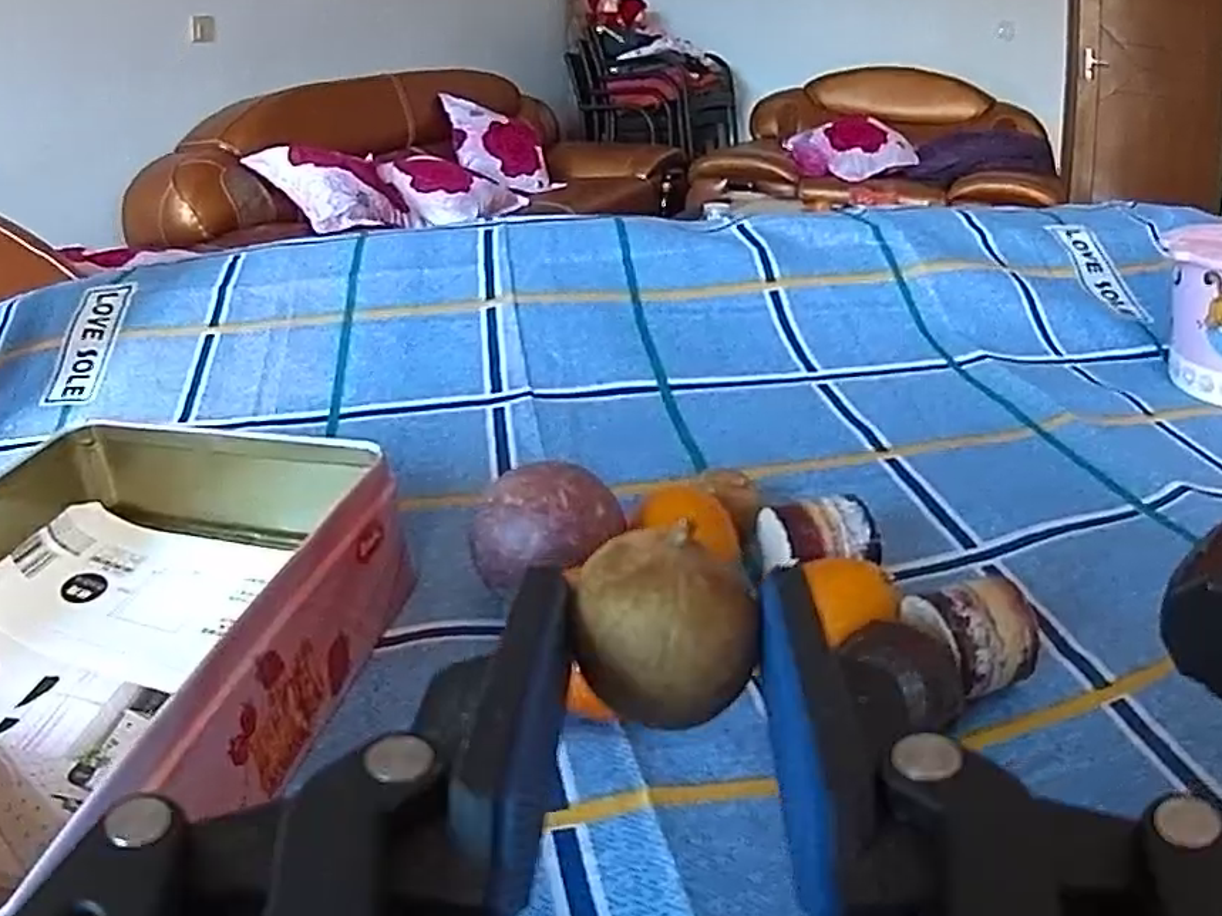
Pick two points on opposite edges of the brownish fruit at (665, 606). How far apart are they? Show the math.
Actual size ~ 2.7 cm
Opposite edges: (665, 528), (665, 727)
Size in the image = 727 - 528 = 199 px
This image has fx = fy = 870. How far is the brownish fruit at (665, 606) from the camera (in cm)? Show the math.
Depth = focal length * actual size / size in the image = 870 * 2.7 / 199 = 11.8 cm
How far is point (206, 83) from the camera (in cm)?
245.3
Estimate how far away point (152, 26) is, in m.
2.207
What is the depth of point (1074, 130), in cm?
382.5
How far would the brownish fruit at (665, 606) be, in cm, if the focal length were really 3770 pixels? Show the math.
Depth = focal length * actual size / size in the image = 3770 * 2.7 / 199 = 51.2 cm
